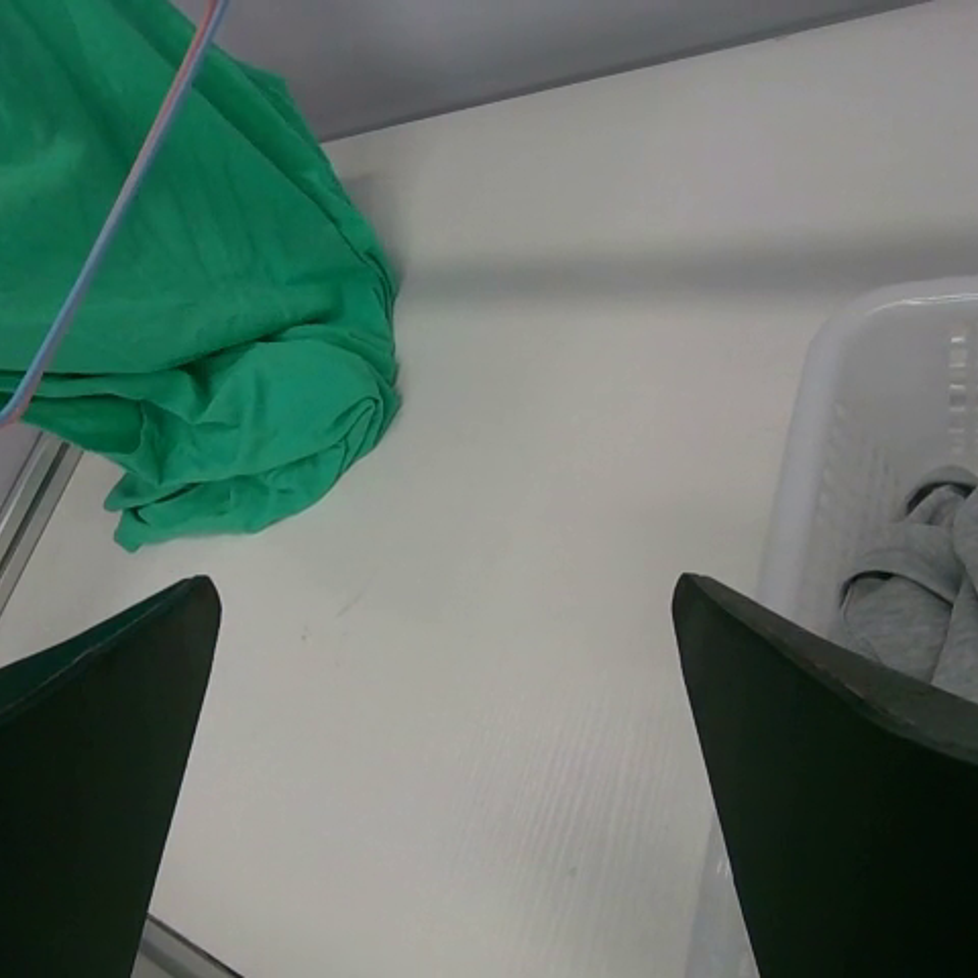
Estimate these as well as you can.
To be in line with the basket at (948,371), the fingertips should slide 216 mm to the right.
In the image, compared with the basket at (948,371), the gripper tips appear lower.
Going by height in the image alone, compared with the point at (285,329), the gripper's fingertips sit lower.
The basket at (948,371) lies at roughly 340 mm from the camera.
